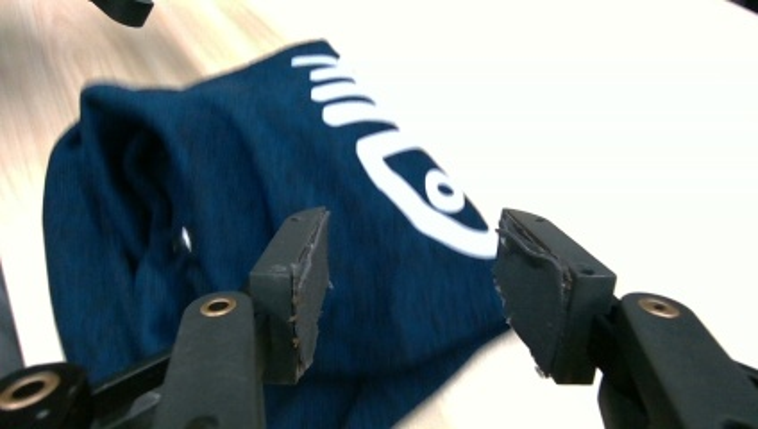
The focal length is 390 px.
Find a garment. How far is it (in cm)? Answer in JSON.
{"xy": [185, 167], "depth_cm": 16.7}
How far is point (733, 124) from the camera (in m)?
0.279
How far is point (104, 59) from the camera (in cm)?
27.2
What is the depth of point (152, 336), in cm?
15.0
